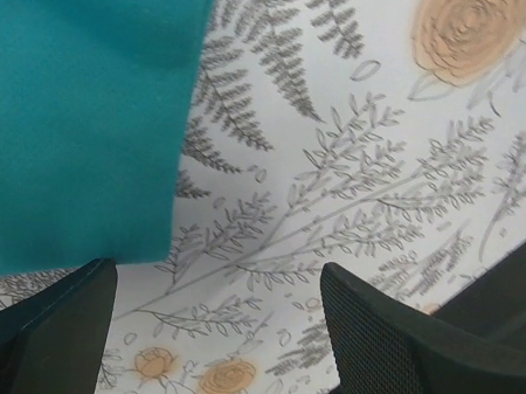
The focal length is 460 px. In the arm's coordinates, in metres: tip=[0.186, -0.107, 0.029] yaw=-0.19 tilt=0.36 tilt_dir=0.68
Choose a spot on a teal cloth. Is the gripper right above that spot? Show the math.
Teal cloth: at (26, 60)
Spot straight below the gripper: (203, 237)
Error right in the picture ≈ -0.046 m
Error up in the picture ≈ 0.068 m
Picture right, in the arm's axes = (cos(yaw), sin(yaw)) = (cos(-0.19), sin(-0.19)) = (0.982, -0.189)
Picture up, in the arm's axes = (-sin(yaw), cos(yaw)) = (0.189, 0.982)
Move = error right × picture right + error up × picture up = -0.046 × (0.982, -0.189) + 0.068 × (0.189, 0.982) = (-0.032, 0.075) m
New position = tip + move = (0.186, -0.107) + (-0.032, 0.075) = (0.154, -0.032) m
Distance to move = √((-0.032)² + 0.075²) = 0.082 m
Lined up (within 0.02 m)? 0.082 ≥ 0.02, so no
